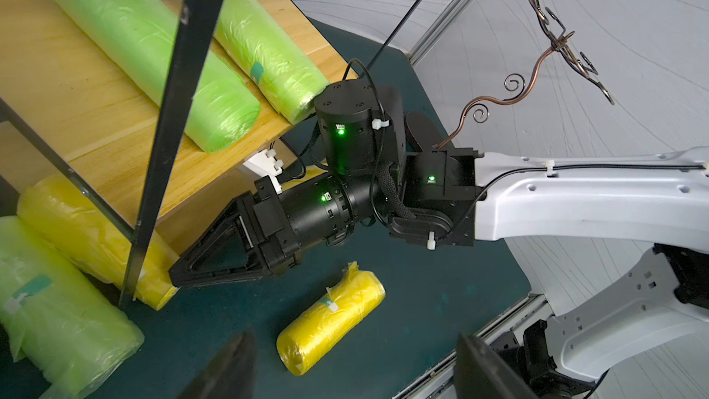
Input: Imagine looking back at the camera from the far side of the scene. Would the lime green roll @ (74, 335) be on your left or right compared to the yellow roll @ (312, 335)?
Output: right
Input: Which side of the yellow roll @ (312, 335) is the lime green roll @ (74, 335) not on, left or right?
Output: right
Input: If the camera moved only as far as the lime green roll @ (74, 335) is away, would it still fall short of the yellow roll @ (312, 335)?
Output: yes
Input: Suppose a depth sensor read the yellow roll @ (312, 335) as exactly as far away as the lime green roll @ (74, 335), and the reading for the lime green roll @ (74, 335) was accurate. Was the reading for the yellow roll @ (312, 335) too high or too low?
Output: too low
